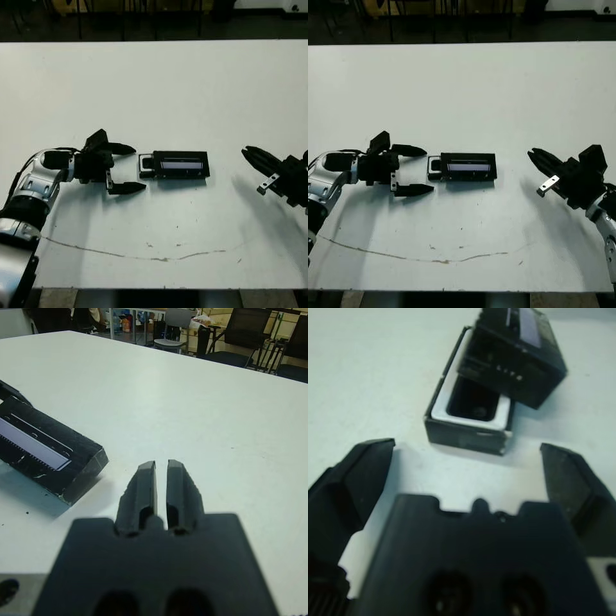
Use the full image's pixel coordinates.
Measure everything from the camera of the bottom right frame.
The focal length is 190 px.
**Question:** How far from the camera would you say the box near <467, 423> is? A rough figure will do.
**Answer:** about 109 mm

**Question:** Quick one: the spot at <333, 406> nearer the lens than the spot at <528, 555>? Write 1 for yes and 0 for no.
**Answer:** 0

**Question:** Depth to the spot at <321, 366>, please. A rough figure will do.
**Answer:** about 167 mm

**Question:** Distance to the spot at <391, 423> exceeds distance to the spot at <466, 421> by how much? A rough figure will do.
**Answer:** about 27 mm

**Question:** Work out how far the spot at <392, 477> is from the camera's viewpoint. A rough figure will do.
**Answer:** about 115 mm

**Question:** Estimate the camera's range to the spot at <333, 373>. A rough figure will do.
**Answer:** about 161 mm

